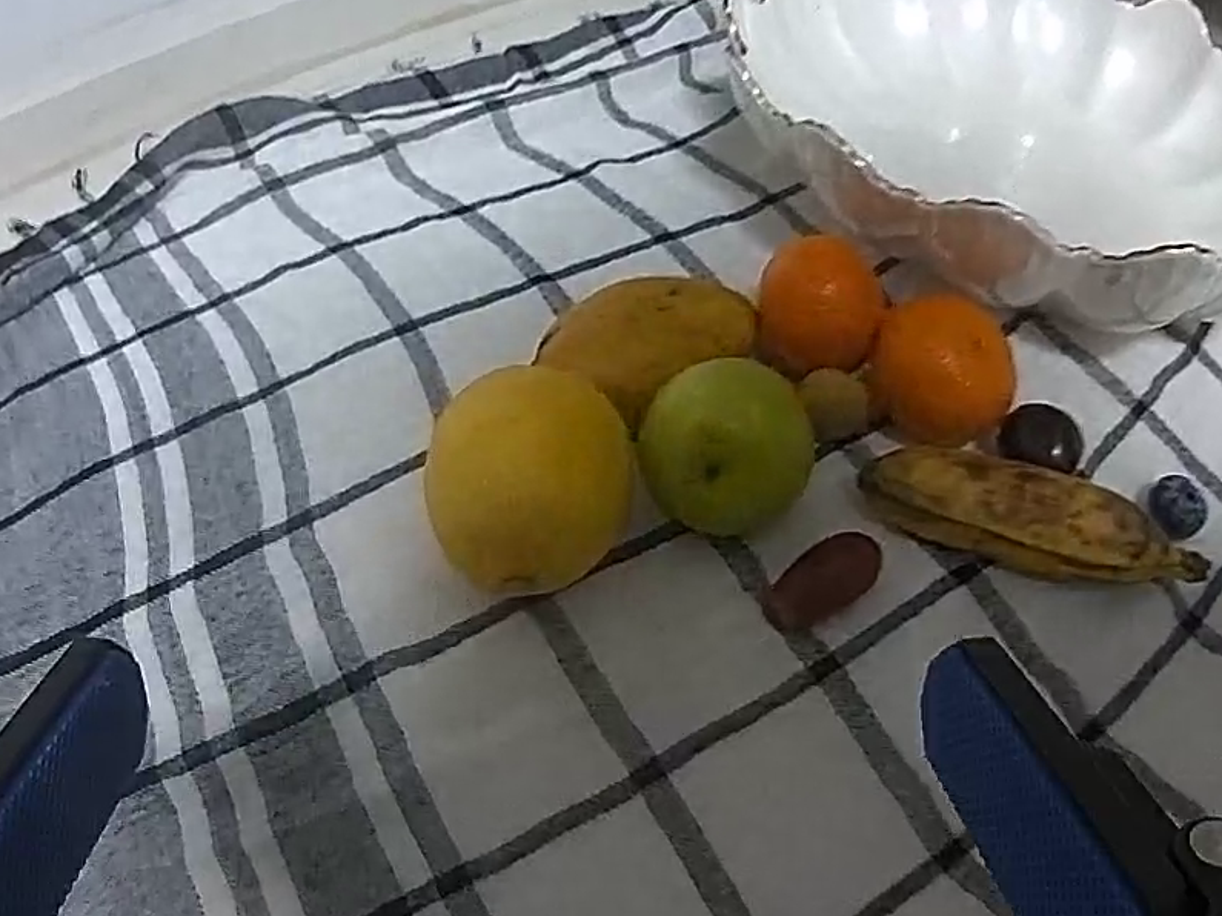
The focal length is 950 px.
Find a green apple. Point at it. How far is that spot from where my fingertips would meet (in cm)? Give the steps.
Where the fingertips would meet: at (531, 622), depth ≈ 13.1 cm
Green apple: at (726, 443), depth ≈ 24.2 cm
Ahead = object depth - fingertip depth = 24.2 - 13.1 = 11.1 cm
Right of the fingertips ≈ 5.0 cm
Down from the fingertips ≈ -1.7 cm
Straight-line distance = sqrt(ahead^2 + right^2 + down^2) = sqrt(11.1^2 + 5.0^2 + (-1.7)^2) = 12.3 cm
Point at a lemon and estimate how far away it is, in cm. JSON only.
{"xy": [529, 477], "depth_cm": 22.7}
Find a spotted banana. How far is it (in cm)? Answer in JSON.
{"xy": [1021, 514], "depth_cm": 23.1}
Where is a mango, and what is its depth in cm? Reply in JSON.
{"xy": [649, 337], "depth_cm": 27.8}
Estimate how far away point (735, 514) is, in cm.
24.5
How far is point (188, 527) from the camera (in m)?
0.28
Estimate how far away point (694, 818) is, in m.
0.20
